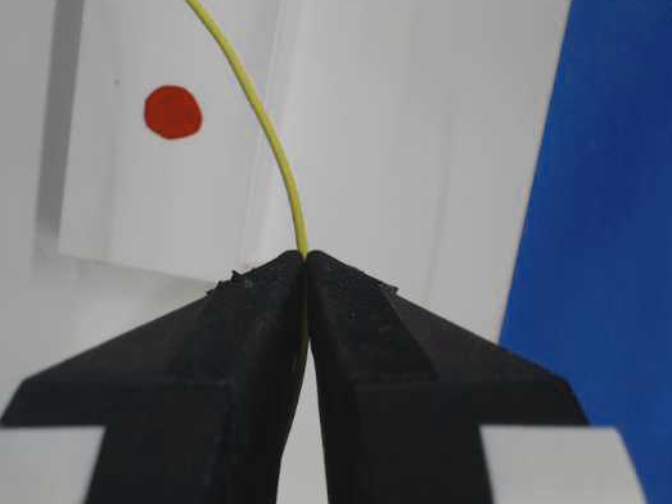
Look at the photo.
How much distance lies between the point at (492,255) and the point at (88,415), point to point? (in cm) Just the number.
21.4
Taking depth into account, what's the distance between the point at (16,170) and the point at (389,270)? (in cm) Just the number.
12.3
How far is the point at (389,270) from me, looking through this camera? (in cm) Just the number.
26.9
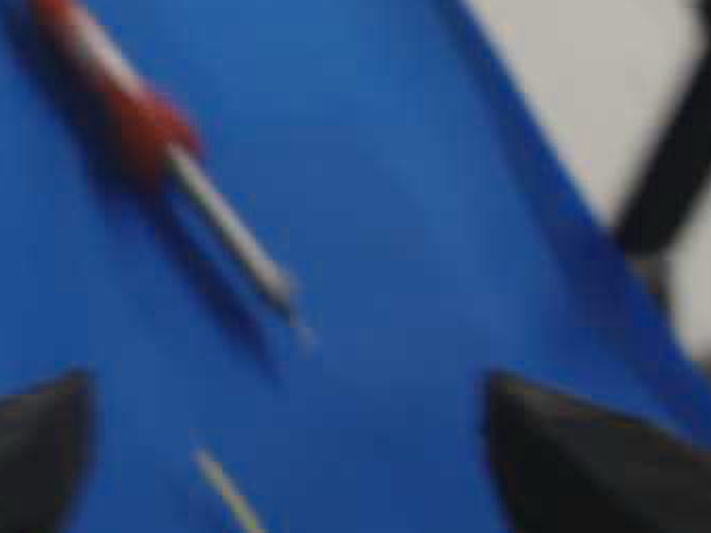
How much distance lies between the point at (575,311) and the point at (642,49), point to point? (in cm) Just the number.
21.4
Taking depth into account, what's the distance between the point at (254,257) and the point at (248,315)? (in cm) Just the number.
2.2
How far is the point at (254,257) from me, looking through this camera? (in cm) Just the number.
43.1
